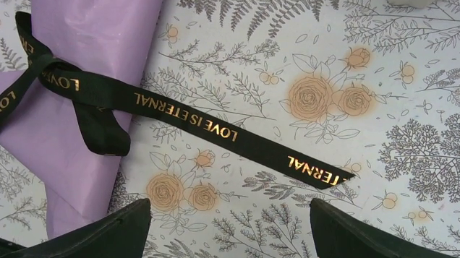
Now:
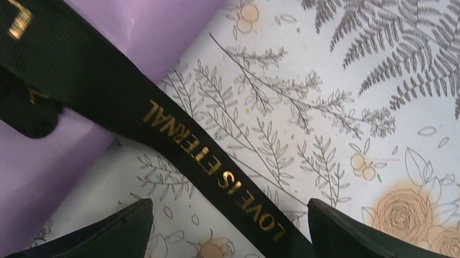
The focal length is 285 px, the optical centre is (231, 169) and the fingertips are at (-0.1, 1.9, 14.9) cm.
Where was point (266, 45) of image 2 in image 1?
[187, 42]
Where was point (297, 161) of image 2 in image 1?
[228, 92]
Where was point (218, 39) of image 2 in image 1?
[163, 53]
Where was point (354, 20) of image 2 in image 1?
[228, 3]
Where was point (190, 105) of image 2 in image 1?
[163, 90]
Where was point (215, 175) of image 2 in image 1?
[187, 119]
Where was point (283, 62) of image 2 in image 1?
[199, 46]
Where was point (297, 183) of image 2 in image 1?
[233, 104]
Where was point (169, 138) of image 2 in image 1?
[156, 109]
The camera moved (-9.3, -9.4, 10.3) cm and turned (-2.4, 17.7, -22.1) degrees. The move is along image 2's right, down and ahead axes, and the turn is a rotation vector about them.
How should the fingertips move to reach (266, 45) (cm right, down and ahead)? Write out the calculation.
Same point in image 1: (187, 42)
Lens distortion: small
Corrected for the turn = (187, 42) rotated by (2.4, -17.7, 22.1) degrees = (151, -8)
Parallax in x = 151 − 266 = -115 px
Pixels from centre = 151 − 231 = -80 px
Depth = (focal length × move right − pixels from centre × move ahead) ÷ parallax = (285 × (-9.3) − (-80) × 10.3) ÷ (-115) = (-2650.5 − (-824)) ÷ (-115) = -1826.5 ÷ (-115) = 15.9 cm
Right of the camera = (x − centre x) × depth ÷ focal length = (266 − 231) × 15.9 ÷ 285 = 2.0 cm
Down from the camera = (y − centre y) × depth ÷ focal length = (45 − 169) × 15.9 ÷ 285 = -6.9 cm
From the fingertips = (right, down, depth) − fingertips = (2.0, -6.9, 15.9) − (-0.1, 1.9, 14.9) = (2.1, -8.8, 1.0) cm
Between the fingers? no
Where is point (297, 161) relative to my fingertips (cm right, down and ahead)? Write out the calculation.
Same point in image 1: (228, 92)
Lens distortion: small
Corrected for the turn = (228, 92) rotated by (2.4, -17.7, 22.1) degrees = (172, 64)
Parallax in x = 172 − 297 = -125 px
Pixels from centre = 172 − 231 = -59 px
Depth = (focal length × move right − pixels from centre × move ahead) ÷ parallax = (285 × (-9.3) − (-59) × 10.3) ÷ (-125) = (-2650.5 − (-607.7)) ÷ (-125) = -2042.8 ÷ (-125) = 16.3 cm
Right of the camera = (x − centre x) × depth ÷ focal length = (297 − 231) × 16.3 ÷ 285 = 3.8 cm
Down from the camera = (y − centre y) × depth ÷ focal length = (161 − 169) × 16.3 ÷ 285 = -0.5 cm
From the fingertips = (right, down, depth) − fingertips = (3.8, -0.5, 16.3) − (-0.1, 1.9, 14.9) = (3.9, -2.4, 1.4) cm
Between the fingers? no
